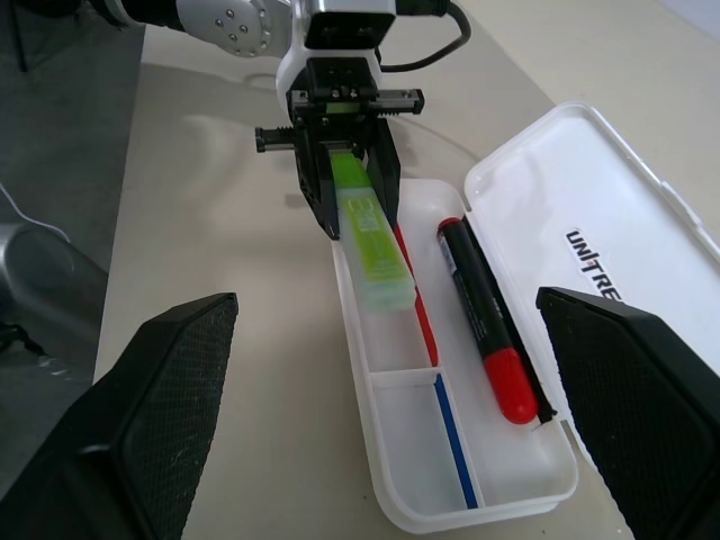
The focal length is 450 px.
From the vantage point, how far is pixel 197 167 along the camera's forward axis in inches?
12.10

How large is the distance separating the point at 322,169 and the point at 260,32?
138 millimetres

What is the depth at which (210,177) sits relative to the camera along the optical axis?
0.990ft

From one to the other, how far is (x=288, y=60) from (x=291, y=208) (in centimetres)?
9.0

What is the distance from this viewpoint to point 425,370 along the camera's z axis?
21.8cm

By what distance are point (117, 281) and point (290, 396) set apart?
0.118 metres

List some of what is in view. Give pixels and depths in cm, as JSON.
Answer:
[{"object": "red marker", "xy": [486, 318], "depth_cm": 23.8}]

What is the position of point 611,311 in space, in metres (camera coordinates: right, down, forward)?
(0.045, 0.007, 0.077)

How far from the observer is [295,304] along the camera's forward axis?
243mm

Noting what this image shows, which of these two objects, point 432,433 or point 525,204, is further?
point 525,204

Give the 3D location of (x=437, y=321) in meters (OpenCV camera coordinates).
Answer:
(0.046, 0.029, 0.248)

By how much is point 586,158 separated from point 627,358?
0.222 m

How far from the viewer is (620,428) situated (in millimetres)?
72

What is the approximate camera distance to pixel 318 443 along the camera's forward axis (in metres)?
0.197

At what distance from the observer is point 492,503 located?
0.190 meters

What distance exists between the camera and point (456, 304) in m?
0.257

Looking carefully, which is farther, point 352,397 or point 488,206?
point 488,206

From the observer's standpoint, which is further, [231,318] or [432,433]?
[432,433]
